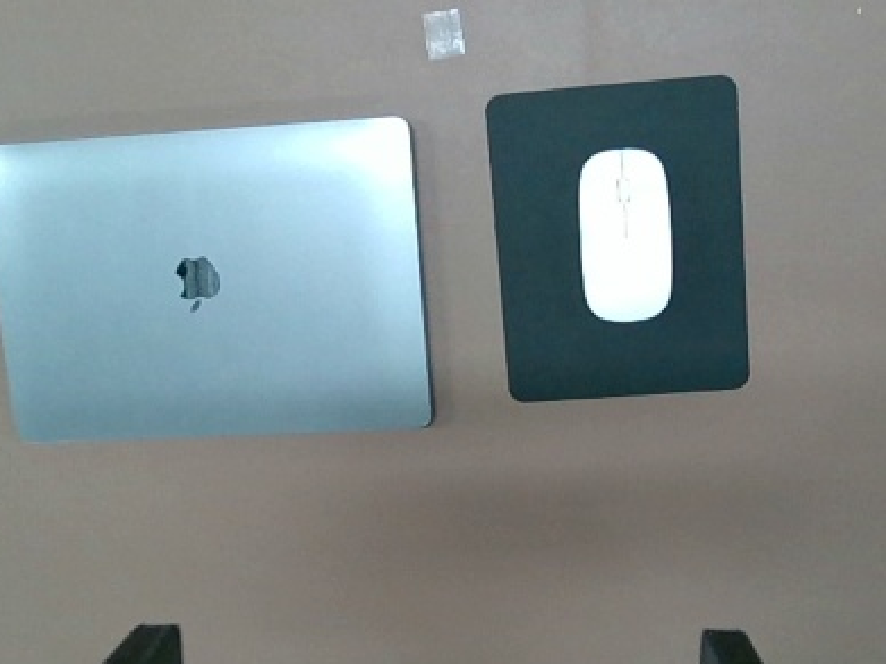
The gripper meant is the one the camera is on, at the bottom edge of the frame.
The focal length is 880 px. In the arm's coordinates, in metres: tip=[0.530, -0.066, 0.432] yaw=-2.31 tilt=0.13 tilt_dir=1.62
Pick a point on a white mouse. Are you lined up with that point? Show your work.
White mouse: at (628, 232)
Spot straight below the gripper: (542, 293)
Error right in the image ≈ 0.057 m
Error up in the image ≈ 0.041 m
Image right, in the arm's axes = (cos(yaw), sin(yaw)) = (cos(-2.31), sin(-2.31)) = (-0.674, -0.739)
Image up, in the arm's axes = (-sin(yaw), cos(yaw)) = (0.739, -0.674)
Move = error right × image right + error up × image up = 0.057 × (-0.674, -0.739) + 0.041 × (0.739, -0.674) = (-0.008, -0.070) m
Target = tip + move = (0.530, -0.066) + (-0.008, -0.070) = (0.522, -0.136) m
Distance to move = √((-0.008)² + (-0.070)²) = 0.070 m
Lined up (within 0.02 m)? 0.070 ≥ 0.02, so no
